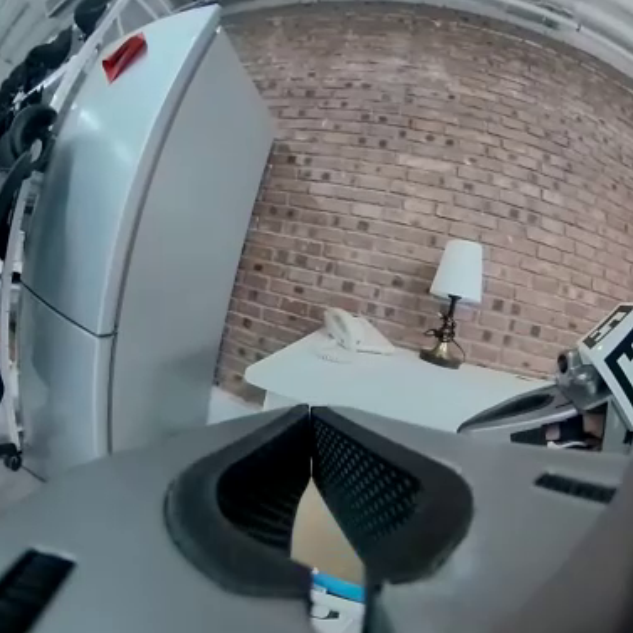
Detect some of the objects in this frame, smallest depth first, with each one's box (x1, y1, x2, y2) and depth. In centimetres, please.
1. white telephone: [324, 307, 395, 354], 65.1 cm
2. white table lamp: [420, 240, 484, 369], 67.8 cm

